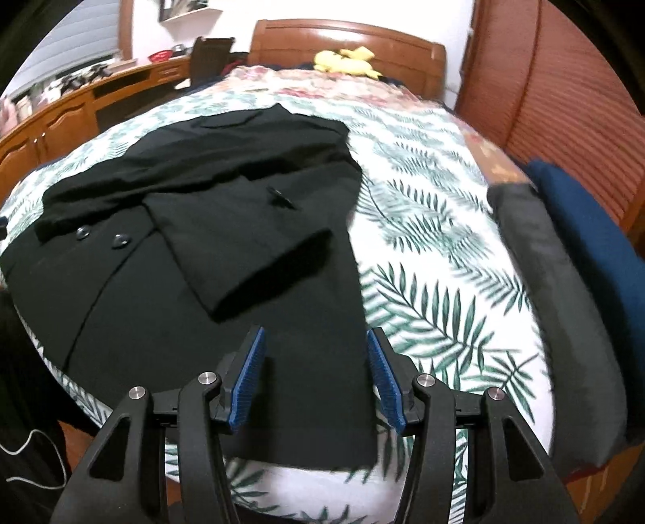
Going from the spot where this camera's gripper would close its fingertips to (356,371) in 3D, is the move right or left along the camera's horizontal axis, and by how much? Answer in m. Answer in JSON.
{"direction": "right", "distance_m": 0.022}

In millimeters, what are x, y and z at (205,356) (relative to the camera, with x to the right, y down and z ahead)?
(-66, 53, 133)

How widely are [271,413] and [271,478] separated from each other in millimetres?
39

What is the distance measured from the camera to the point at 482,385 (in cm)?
12.9

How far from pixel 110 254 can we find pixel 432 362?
28.5 cm

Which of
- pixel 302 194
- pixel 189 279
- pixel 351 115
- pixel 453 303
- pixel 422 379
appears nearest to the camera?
pixel 422 379

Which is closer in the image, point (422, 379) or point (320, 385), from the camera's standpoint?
point (422, 379)

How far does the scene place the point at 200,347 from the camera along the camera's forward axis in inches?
5.35

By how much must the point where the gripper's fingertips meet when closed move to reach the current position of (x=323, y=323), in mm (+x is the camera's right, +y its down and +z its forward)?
(3, -1, 27)

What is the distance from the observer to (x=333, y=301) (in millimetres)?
168

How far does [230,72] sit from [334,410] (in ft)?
6.10

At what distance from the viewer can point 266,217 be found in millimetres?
194

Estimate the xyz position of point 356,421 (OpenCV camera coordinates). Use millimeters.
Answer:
(22, 81, 113)

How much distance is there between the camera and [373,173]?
1.185 ft

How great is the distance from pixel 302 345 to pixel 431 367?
0.289 feet

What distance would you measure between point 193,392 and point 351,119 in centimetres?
69.7

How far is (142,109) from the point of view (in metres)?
1.05

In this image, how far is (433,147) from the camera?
0.48 metres

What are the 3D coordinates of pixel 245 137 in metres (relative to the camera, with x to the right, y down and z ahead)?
(-0.109, -0.199, 0.332)

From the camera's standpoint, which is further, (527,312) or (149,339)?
(527,312)

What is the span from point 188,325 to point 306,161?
10.37 inches

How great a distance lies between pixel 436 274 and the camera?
21.5cm

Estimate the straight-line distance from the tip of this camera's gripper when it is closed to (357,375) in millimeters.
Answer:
33

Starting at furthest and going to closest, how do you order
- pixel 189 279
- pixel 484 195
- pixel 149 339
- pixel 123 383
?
pixel 484 195
pixel 189 279
pixel 149 339
pixel 123 383

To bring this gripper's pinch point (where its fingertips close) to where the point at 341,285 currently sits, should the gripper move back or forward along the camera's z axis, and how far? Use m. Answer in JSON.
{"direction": "forward", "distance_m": 0.049}

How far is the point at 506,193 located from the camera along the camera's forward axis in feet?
0.84
